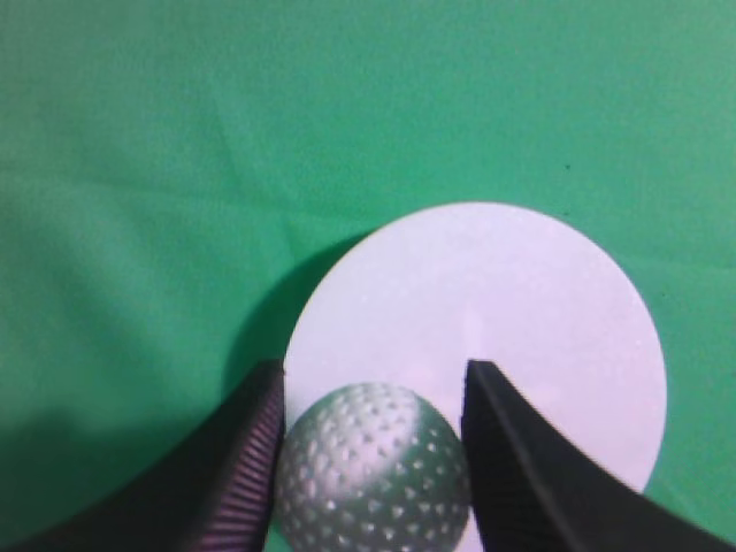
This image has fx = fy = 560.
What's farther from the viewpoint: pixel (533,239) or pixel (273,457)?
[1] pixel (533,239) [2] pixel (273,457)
[1]
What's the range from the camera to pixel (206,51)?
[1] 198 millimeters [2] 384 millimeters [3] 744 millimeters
[1]
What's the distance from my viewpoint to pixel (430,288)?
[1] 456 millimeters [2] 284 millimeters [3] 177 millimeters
[3]
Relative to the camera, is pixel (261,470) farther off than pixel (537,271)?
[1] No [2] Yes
[1]
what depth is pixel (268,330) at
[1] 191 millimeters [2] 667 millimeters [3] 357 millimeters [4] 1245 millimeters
[1]
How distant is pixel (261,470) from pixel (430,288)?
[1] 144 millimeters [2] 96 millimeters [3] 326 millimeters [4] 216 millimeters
[2]
